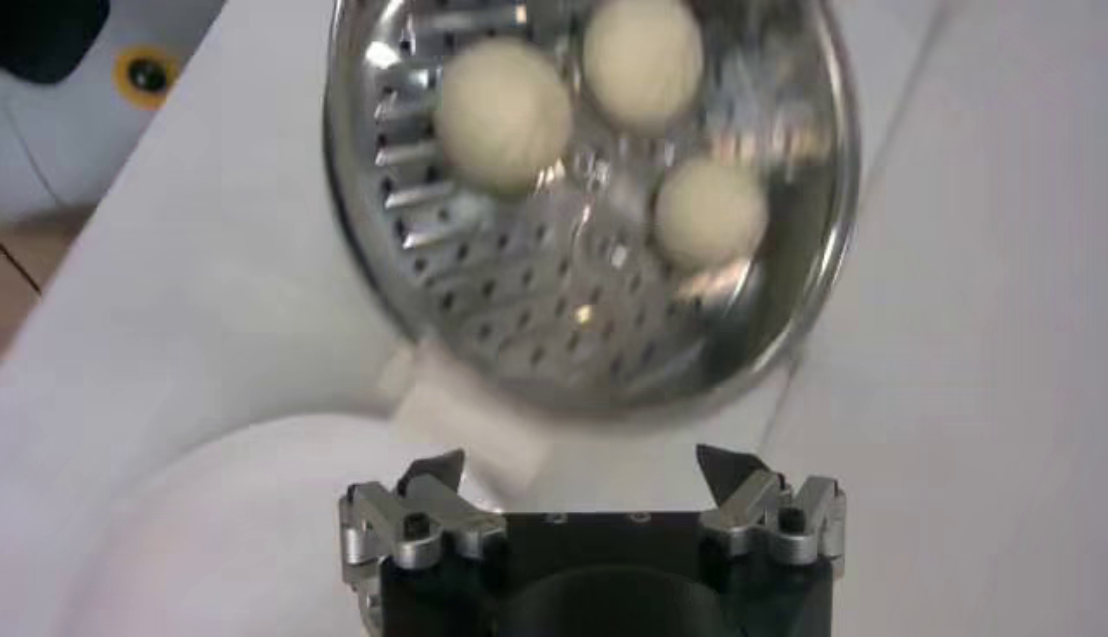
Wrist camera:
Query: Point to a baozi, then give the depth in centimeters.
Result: (502, 113), 27.5 cm
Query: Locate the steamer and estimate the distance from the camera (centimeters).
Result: (554, 298), 34.5 cm
